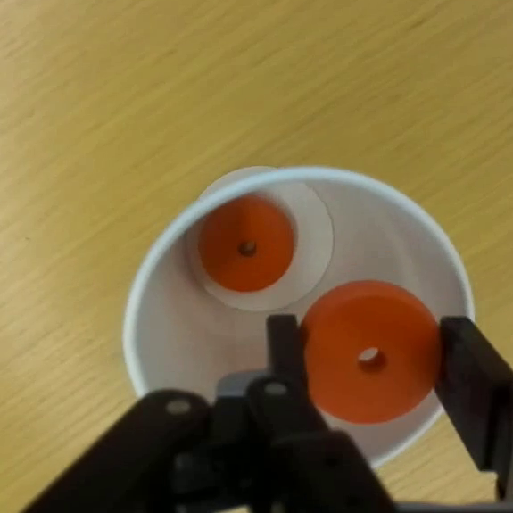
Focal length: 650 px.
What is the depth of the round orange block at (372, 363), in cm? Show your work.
True span: about 3.6 cm
Opposite edges: (368, 280), (376, 422)
Span in the image = sqrt((376 - 368)^2 + (422 - 280)^2) = 142 px
Depth = focal length * true span / span in the image = 650 * 3.6 / 142 = 16.5 cm
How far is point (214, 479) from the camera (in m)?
0.12
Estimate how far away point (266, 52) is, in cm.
24.7
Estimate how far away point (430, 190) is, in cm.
26.9
